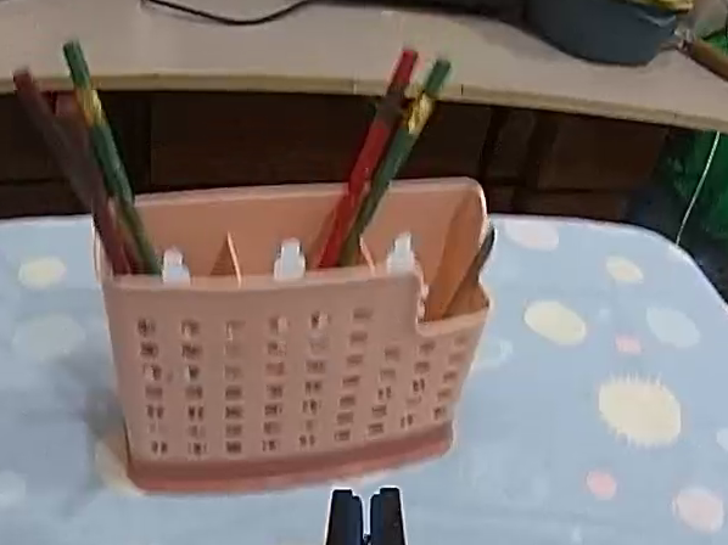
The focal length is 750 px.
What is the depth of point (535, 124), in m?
0.953
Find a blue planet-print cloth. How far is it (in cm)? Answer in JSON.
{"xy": [644, 511], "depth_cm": 41.5}
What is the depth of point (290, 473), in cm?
40.0
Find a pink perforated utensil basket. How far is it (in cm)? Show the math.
Location: (252, 378)
Endpoints: (112, 347), (484, 324)
Size in pixels = √((484 - 112)² + (347 - 324)²) = 373 px
Real size ≈ 17.6 cm
Distance from the camera = focal length · real size / size in pixels = 750 · 17.6 / 373 = 35.4 cm
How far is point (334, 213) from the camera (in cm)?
36.7
